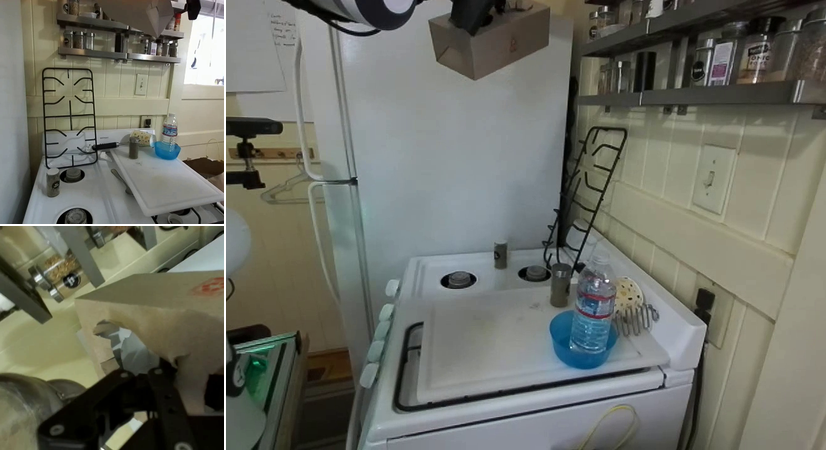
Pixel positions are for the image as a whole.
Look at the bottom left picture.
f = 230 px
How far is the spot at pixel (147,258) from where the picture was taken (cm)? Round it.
Its depth is about 62cm.
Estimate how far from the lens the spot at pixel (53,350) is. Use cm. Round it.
Close to 67cm.
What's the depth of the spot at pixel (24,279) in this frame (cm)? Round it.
Maybe 47cm.
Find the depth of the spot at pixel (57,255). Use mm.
The camera is 412mm from the spot at pixel (57,255).
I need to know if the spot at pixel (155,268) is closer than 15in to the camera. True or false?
false
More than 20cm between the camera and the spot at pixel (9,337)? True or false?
true
